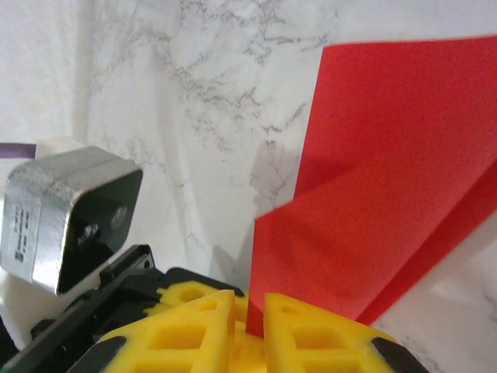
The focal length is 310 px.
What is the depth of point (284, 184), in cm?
14.3
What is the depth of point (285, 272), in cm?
13.0
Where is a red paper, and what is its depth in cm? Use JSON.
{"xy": [399, 155], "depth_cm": 9.3}
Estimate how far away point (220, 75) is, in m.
0.192
